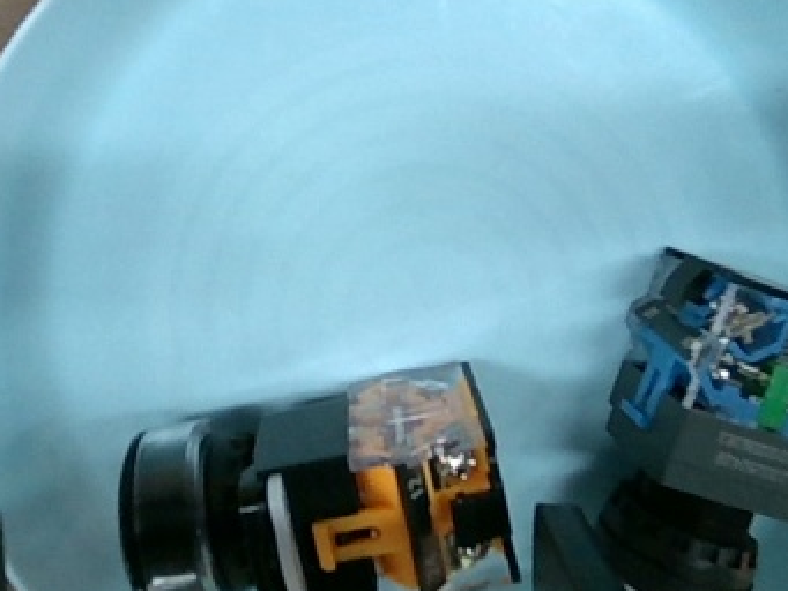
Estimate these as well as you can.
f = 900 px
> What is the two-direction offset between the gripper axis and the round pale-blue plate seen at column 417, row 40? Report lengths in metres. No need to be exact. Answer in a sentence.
The sideways and vertical offset from the gripper's axis to the round pale-blue plate seen at column 417, row 40 is 0.03 metres to the right and 0.09 metres up.
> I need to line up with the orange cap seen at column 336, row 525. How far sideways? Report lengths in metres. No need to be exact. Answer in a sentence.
The left/right displacement of the orange cap seen at column 336, row 525 relative to the tool tip is 0.01 metres to the right.
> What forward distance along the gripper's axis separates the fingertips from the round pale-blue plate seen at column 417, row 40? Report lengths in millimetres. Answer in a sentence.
Only counting the approach direction, the round pale-blue plate seen at column 417, row 40 is forward of the fingertip plane by 16 millimetres.
